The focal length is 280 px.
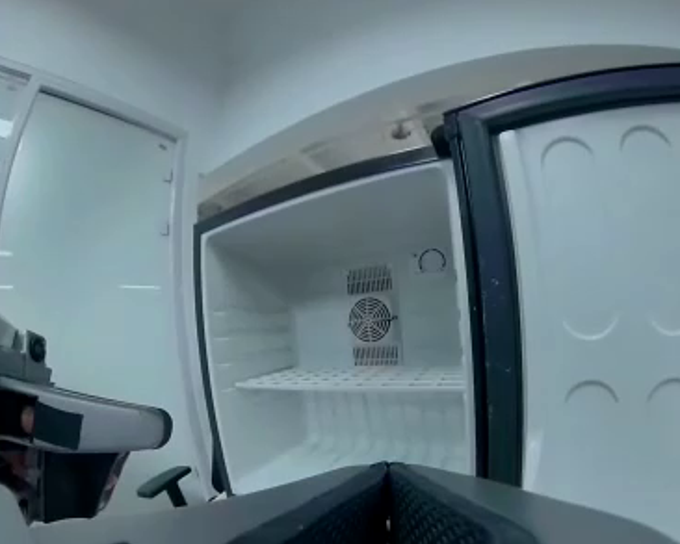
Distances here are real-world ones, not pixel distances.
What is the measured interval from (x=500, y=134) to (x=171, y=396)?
1.73 m

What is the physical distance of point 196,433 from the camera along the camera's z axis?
4.461ft

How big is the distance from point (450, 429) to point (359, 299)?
28.8 centimetres

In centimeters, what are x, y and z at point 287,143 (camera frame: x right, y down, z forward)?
(-31.1, -73.3, 161.4)

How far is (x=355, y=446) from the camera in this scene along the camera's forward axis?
1.556 ft

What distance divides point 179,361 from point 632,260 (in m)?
1.78

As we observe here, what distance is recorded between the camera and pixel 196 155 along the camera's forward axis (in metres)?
1.78

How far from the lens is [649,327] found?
0.11 m

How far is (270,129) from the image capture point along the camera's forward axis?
1.58 m

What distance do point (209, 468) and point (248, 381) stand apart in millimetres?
1432

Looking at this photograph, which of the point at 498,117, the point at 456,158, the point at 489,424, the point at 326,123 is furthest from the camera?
the point at 326,123

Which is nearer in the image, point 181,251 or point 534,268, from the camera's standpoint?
point 534,268

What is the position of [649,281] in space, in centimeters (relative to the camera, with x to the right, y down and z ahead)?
(19.4, -0.5, 11.6)

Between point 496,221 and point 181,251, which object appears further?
point 181,251

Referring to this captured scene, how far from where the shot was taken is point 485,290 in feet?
0.61

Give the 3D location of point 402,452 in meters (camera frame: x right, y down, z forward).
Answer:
(0.103, 0.318, 0.422)

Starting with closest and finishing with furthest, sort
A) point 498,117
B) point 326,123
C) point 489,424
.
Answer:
point 489,424
point 498,117
point 326,123

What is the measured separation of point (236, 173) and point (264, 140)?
36.6 cm

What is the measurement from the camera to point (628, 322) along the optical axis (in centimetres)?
12.2

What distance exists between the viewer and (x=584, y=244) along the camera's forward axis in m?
0.15

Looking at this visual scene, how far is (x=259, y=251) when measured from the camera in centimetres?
48.4

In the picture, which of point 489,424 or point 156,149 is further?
point 156,149

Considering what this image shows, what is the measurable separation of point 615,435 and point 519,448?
0.07 metres
